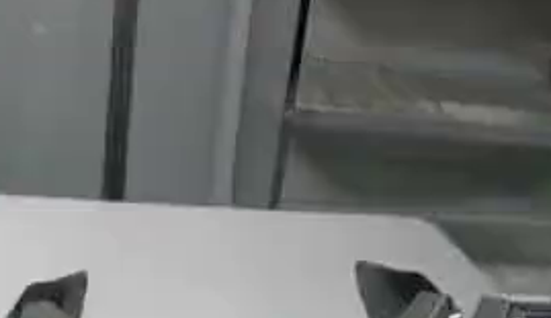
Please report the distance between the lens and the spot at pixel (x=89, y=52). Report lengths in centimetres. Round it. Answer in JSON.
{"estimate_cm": 178}
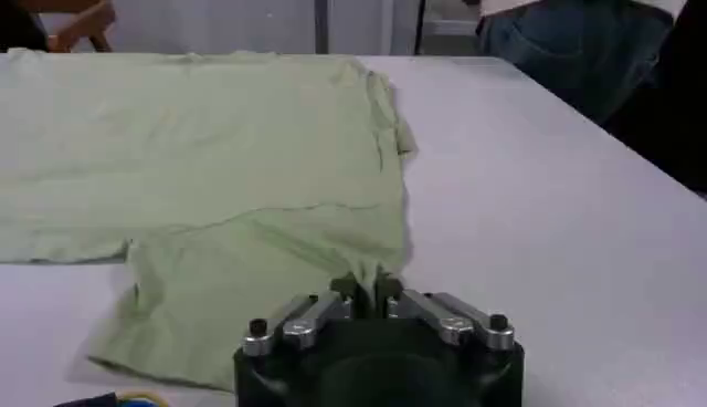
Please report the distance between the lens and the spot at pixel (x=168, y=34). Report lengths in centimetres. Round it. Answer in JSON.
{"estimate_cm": 171}
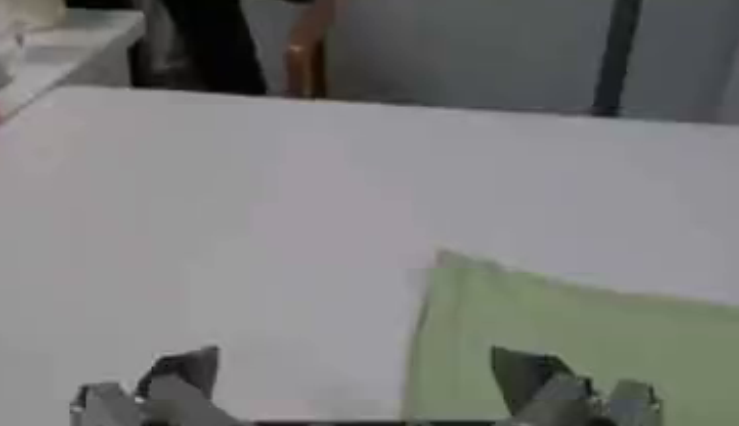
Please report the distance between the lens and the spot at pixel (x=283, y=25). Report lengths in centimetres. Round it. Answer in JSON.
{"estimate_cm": 183}
